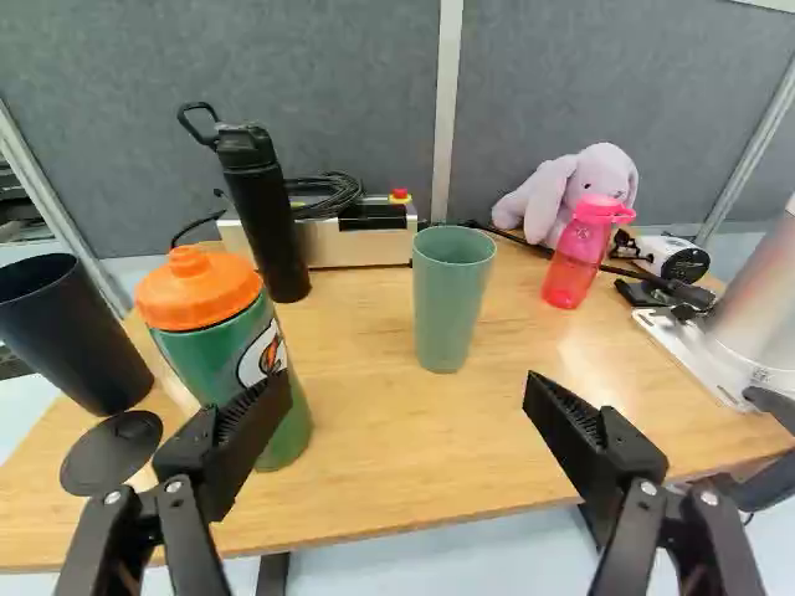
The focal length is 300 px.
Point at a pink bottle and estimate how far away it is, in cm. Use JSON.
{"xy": [579, 255], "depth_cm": 44.0}
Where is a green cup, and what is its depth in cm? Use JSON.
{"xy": [450, 304], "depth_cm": 31.2}
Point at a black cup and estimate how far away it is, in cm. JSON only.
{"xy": [75, 335], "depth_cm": 27.1}
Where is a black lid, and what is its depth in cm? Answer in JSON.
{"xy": [112, 452], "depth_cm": 29.9}
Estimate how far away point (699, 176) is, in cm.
80.1
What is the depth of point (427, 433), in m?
0.325
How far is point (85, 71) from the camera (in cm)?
50.4
